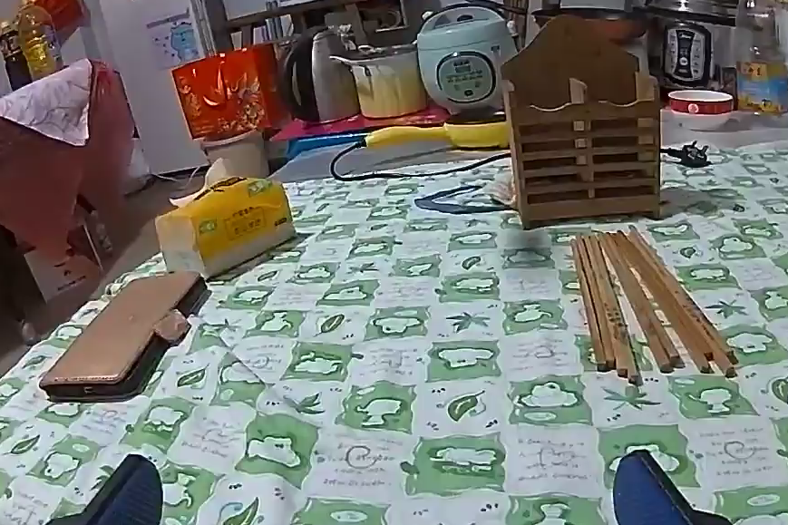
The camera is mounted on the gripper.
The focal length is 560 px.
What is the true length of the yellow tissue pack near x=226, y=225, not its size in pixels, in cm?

Around 14.4 cm, longest side.

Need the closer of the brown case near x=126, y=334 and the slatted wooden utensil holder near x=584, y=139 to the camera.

The brown case is closer to the camera.

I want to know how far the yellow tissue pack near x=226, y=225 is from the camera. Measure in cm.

Depth: 51.9 cm.

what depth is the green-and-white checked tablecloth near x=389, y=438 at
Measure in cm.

Close to 28.3 cm.

